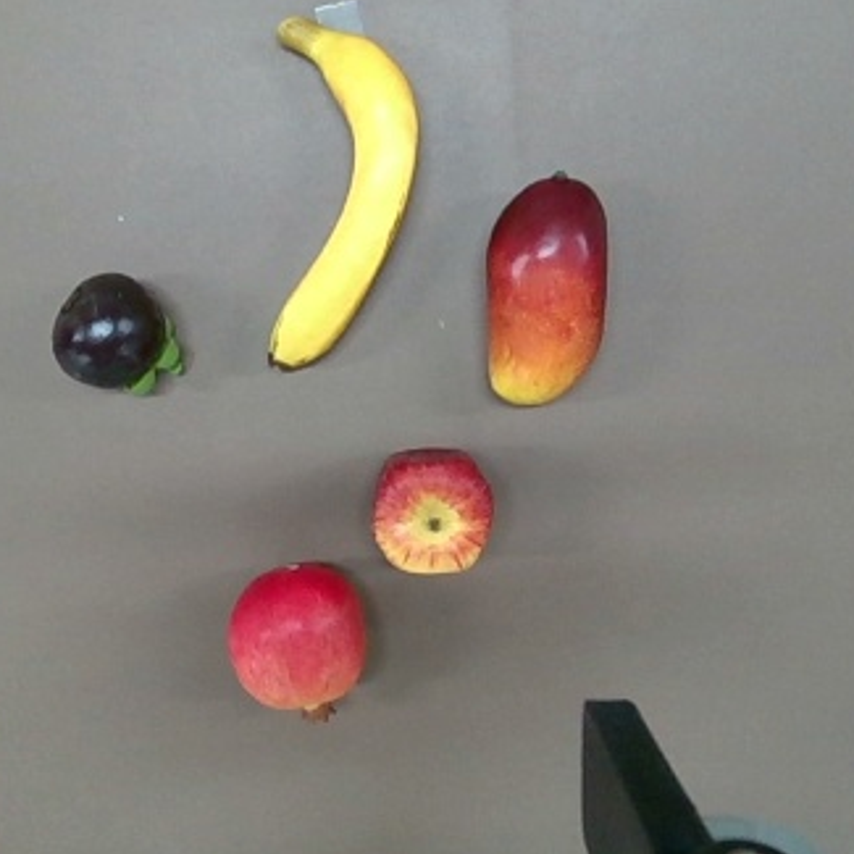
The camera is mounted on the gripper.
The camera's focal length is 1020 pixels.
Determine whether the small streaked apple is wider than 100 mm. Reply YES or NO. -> NO
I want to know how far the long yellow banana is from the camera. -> ~538 mm
